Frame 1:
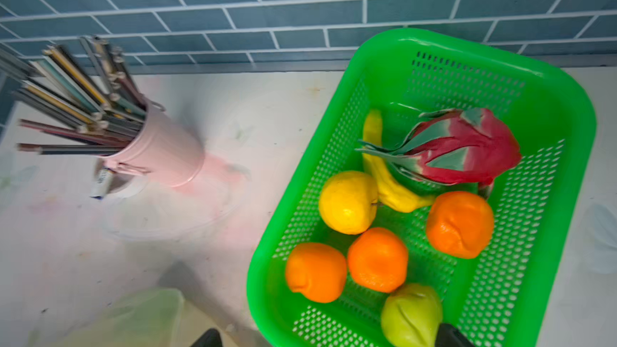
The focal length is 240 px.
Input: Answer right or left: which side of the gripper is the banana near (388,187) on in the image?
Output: right
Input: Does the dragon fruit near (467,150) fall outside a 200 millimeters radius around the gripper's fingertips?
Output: yes
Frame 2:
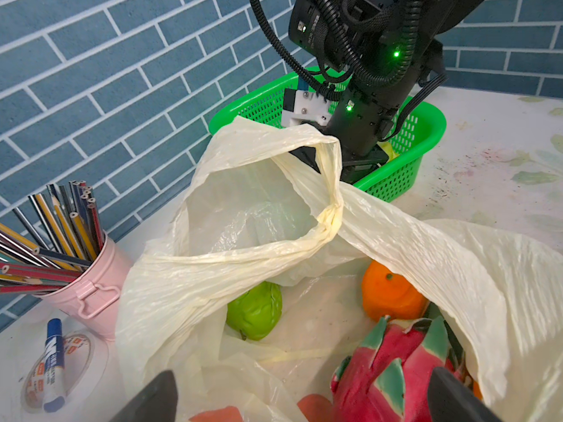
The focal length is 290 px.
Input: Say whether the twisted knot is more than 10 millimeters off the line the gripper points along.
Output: yes
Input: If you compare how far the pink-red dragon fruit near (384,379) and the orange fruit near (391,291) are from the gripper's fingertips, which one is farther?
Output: orange fruit
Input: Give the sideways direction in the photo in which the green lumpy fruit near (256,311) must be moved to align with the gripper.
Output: right
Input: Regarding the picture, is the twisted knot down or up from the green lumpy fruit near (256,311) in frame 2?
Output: up
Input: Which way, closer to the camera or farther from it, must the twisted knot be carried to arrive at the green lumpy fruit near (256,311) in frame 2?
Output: farther
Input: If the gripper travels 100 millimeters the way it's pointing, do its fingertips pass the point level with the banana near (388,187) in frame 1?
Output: no
